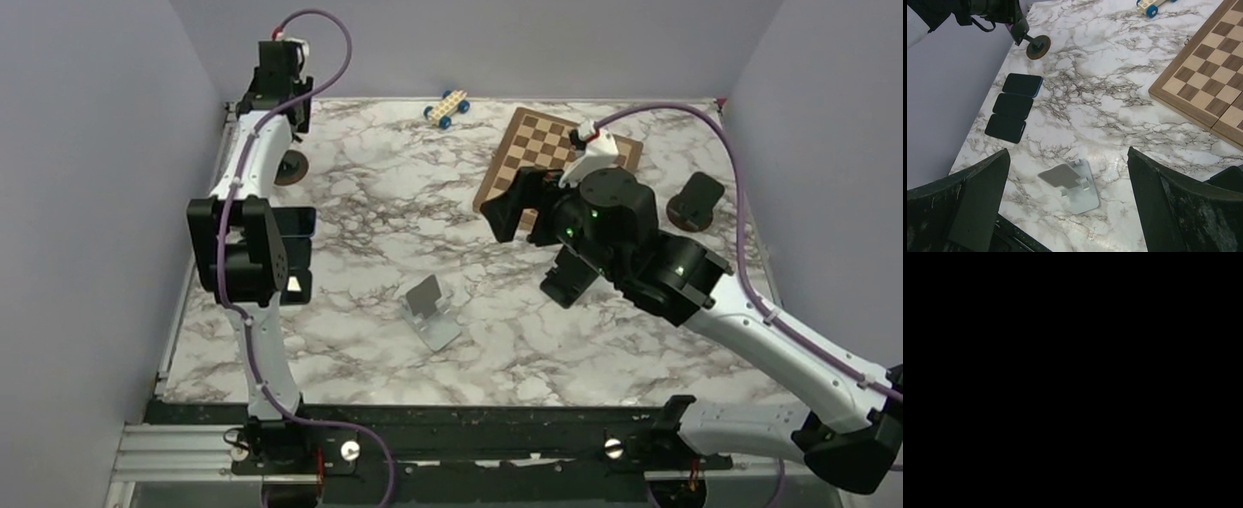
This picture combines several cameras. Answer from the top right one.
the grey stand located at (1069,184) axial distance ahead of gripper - 10 centimetres
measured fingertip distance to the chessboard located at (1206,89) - 37 centimetres
